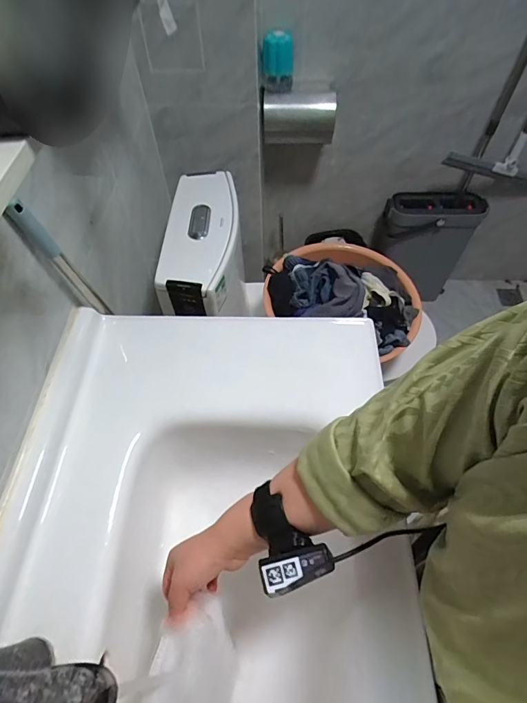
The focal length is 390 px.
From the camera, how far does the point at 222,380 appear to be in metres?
0.669

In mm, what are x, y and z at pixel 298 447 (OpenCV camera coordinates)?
(52, 144, 589)

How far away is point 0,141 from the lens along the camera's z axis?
31.2 cm

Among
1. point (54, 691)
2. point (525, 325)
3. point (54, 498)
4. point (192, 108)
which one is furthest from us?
point (192, 108)

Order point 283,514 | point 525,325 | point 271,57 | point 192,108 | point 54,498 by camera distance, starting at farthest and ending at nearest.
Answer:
point 271,57, point 192,108, point 54,498, point 283,514, point 525,325

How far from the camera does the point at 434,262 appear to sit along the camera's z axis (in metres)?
1.583

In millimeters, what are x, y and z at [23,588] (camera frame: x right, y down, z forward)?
(-270, 265, 439)

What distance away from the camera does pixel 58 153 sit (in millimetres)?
569

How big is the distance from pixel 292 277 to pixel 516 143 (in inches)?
37.14

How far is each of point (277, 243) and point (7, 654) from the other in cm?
152.0

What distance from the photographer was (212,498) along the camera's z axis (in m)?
0.620

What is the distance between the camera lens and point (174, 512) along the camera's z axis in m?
0.597

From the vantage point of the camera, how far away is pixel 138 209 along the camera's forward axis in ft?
2.941

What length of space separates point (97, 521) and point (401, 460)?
41.6 cm

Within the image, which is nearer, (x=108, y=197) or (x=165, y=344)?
(x=165, y=344)

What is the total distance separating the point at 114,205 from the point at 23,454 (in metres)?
0.508

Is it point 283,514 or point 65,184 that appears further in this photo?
point 65,184

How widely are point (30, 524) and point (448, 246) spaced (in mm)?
1546

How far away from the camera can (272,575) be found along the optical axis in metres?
0.376

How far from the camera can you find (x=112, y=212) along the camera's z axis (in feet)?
2.505

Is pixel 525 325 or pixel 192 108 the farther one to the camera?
pixel 192 108

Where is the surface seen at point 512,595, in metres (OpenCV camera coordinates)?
(0.144, 0.140, 0.225)

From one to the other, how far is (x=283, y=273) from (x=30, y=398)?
654mm
